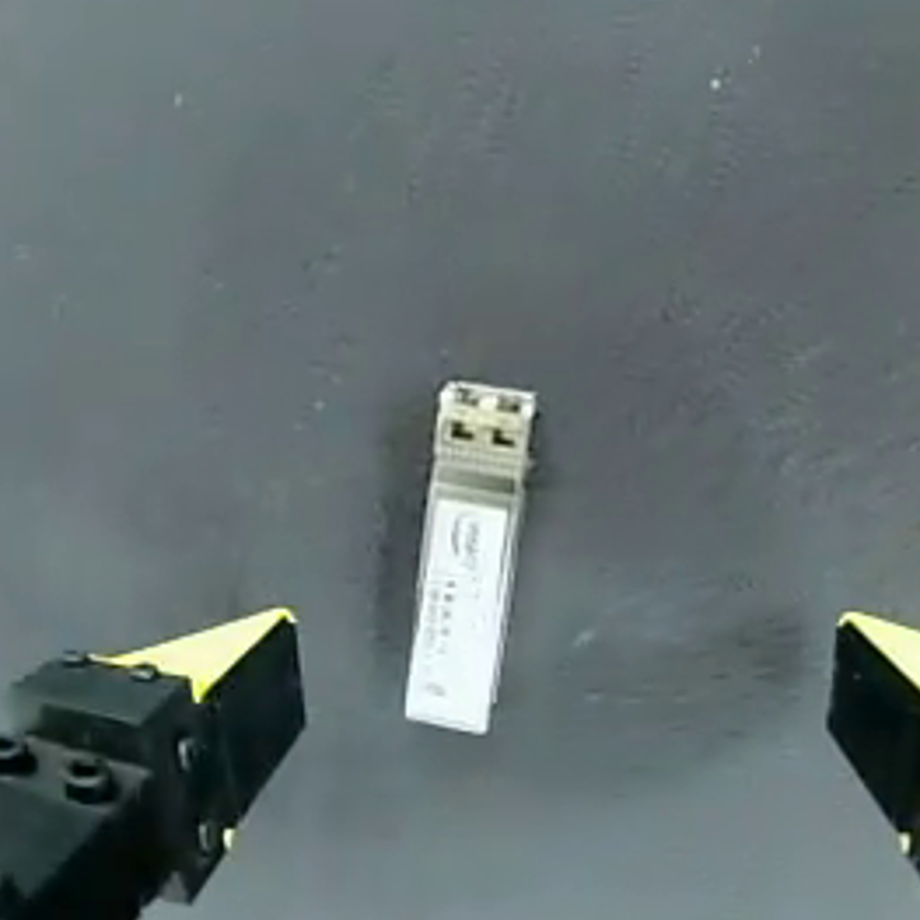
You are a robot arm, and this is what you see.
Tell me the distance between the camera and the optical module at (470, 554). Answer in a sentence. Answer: In this image, the depth of the optical module at (470, 554) is roughly 10.7 centimetres.
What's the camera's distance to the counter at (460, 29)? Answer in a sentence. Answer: The depth of the counter at (460, 29) is 12.2 centimetres.
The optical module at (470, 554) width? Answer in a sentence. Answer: The breadth of the optical module at (470, 554) is about 1.4 centimetres.
